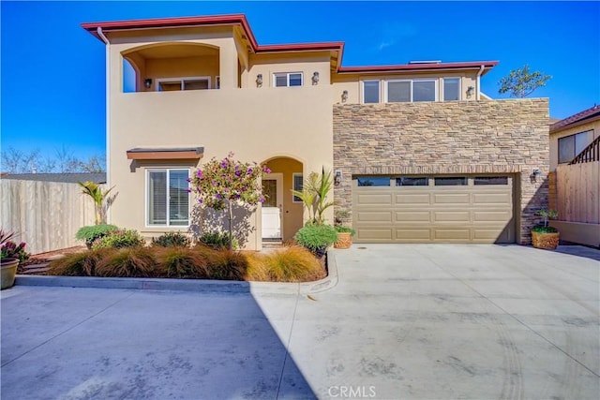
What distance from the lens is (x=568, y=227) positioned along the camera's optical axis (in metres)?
11.1

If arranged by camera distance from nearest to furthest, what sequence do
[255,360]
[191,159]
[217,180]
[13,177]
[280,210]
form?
[255,360], [217,180], [191,159], [280,210], [13,177]

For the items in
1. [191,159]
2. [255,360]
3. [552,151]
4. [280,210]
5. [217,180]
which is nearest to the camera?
[255,360]

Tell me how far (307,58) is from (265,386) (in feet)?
38.0

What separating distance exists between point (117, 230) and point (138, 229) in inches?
23.0

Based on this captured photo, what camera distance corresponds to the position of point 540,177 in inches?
408

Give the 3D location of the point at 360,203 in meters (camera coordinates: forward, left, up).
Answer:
(10.95, -2.24, -0.14)

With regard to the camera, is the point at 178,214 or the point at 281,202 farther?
the point at 281,202

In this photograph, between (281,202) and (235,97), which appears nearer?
(235,97)

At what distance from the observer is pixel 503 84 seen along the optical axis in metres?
19.4

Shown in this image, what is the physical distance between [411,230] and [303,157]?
4.89 metres

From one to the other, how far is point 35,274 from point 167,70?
839 centimetres

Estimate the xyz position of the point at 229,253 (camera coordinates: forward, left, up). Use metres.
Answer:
(6.56, 1.57, -1.19)

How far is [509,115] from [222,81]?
10080 millimetres

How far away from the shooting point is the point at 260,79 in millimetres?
11984

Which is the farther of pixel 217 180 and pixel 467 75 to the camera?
pixel 467 75

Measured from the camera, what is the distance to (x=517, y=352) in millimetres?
3502

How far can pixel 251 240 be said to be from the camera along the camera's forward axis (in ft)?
31.1

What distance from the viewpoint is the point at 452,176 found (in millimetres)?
10805

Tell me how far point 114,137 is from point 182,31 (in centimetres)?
417

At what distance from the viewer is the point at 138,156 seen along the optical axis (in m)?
9.40

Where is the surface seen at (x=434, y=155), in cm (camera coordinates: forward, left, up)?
(1068, -487, 159)

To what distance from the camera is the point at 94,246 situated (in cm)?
852
